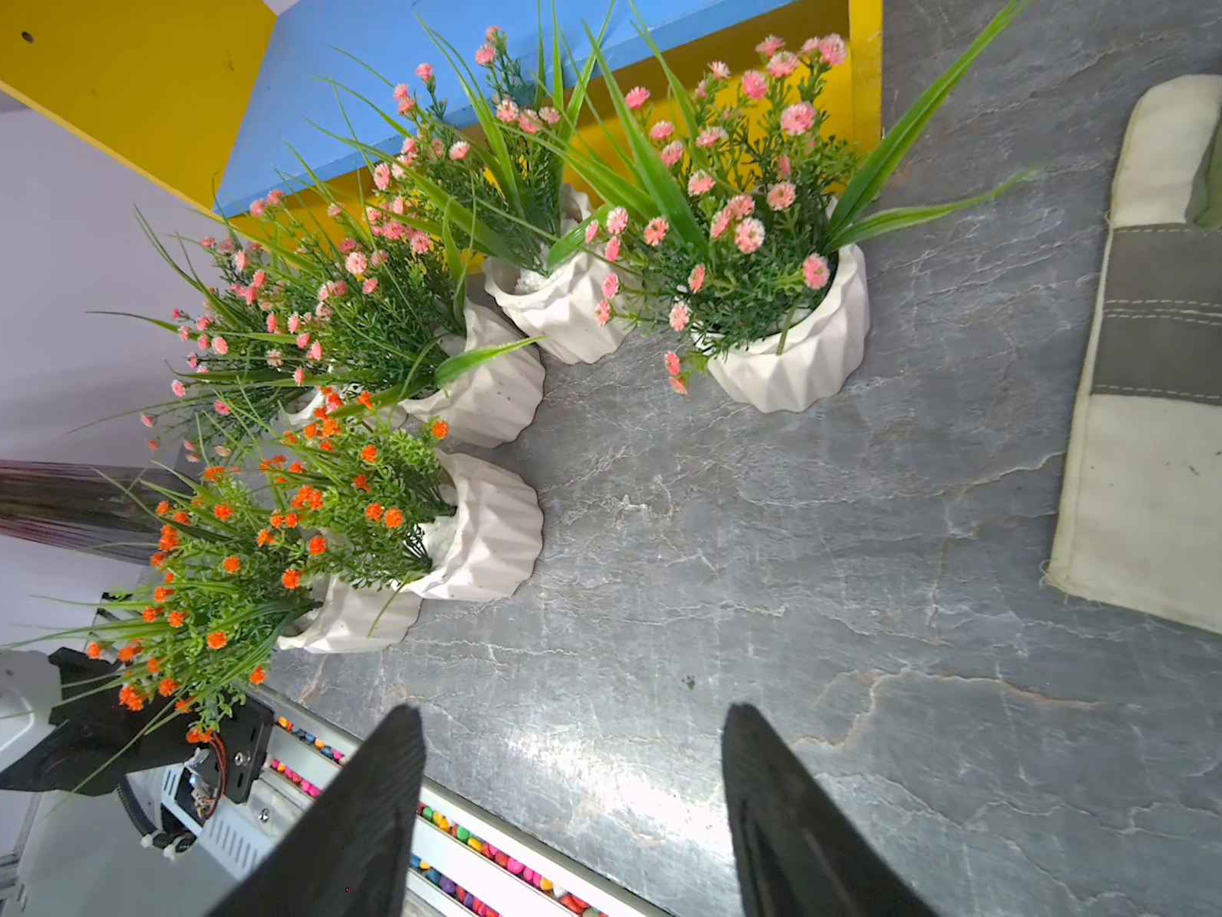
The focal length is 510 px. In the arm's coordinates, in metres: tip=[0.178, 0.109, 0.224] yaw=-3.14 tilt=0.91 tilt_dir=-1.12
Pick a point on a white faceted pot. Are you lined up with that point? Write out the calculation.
White faceted pot: at (484, 545)
Where the gripper would land if lowered straight down: (765, 670)
Error right in the picture ≈ -0.143 m
Error up in the picture ≈ 0.062 m
Picture right, in the arm's axes = (cos(yaw), sin(yaw)) = (cos(-3.14), sin(-3.14)) = (-1.000, -0.002)
Picture up, in the arm's axes = (-sin(yaw), cos(yaw)) = (0.002, -1.000)
Move = error right · picture right + error up · picture up = -0.143 · (-1.000, -0.002) + 0.062 · (0.002, -1.000) = (0.143, -0.062) m
Goal = tip + move = (0.178, 0.109) + (0.143, -0.062) = (0.321, 0.047) m
Distance to move = √(0.143² + (-0.062)²) = 0.156 m
Lined up (within 0.02 m)? 0.156 ≥ 0.02, so no
